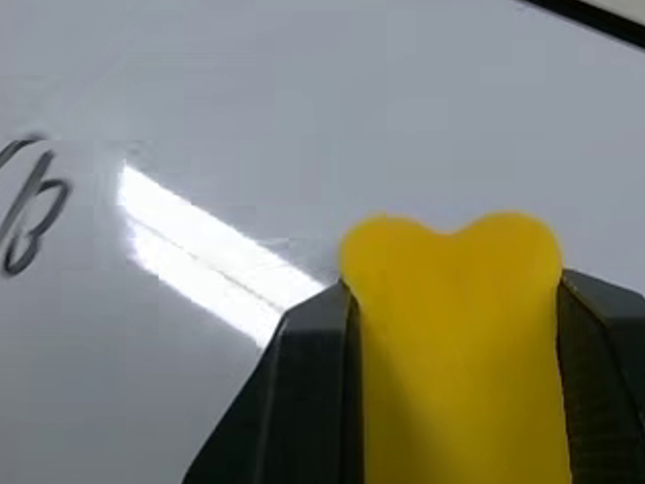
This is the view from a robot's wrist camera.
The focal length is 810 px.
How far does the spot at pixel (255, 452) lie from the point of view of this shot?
approximately 69 mm
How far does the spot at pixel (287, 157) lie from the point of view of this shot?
approximately 134 mm
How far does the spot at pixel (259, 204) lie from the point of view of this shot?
approximately 132 mm
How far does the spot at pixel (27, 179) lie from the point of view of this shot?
approximately 142 mm
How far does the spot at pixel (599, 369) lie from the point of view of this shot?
approximately 80 mm
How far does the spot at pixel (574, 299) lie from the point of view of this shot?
approximately 92 mm
